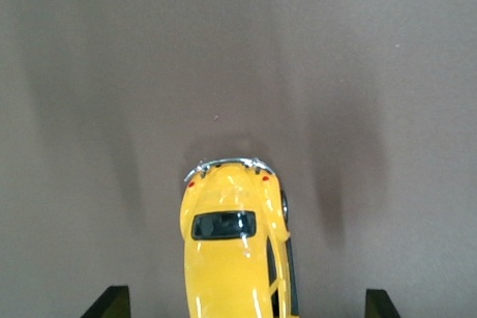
The yellow beetle car at [239, 261]: nearer than 5 cm to the end effector's fingertips?
Answer: yes
